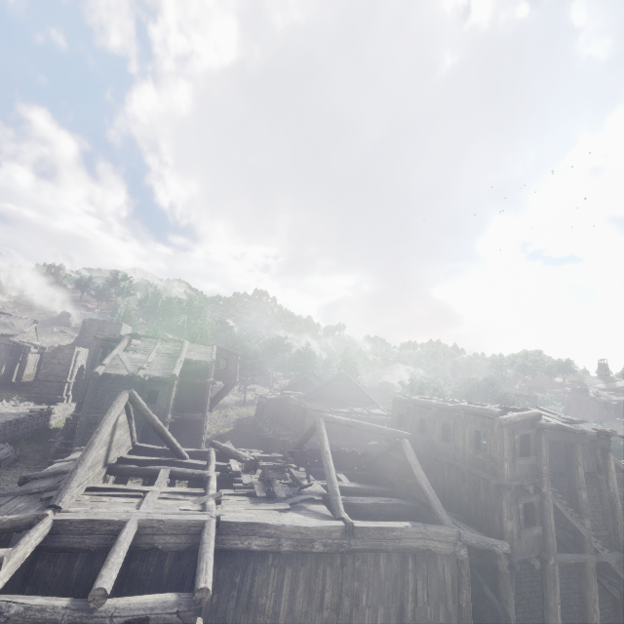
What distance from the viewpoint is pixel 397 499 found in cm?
1440

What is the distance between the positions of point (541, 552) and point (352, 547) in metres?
9.20

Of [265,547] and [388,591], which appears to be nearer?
[265,547]

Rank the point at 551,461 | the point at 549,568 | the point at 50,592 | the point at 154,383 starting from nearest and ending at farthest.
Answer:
the point at 50,592 → the point at 549,568 → the point at 551,461 → the point at 154,383

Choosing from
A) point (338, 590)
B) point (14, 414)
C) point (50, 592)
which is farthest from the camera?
point (14, 414)

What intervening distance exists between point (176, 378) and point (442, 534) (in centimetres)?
1818

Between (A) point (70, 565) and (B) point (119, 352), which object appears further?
(B) point (119, 352)

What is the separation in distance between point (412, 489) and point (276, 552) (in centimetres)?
768

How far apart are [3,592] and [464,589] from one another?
568 inches

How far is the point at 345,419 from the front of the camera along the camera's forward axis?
16422 mm

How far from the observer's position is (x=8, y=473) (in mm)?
18938

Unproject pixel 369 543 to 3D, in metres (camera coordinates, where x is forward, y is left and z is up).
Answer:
(11.01, -2.01, -8.17)

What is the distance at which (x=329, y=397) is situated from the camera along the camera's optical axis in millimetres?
30844

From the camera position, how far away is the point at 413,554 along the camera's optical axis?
11.4 m

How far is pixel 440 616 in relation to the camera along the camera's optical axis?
1115 cm

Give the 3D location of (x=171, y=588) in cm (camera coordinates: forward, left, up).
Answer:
(920, 415, -815)

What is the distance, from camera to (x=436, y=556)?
11.6m

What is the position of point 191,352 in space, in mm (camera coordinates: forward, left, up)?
(26359, 10173, -3418)

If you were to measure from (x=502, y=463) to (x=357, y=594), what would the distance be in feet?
26.8

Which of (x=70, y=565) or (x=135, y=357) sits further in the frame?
(x=135, y=357)

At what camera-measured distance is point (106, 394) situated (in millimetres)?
21094

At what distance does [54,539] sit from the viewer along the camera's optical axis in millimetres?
8695

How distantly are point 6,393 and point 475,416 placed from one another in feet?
153
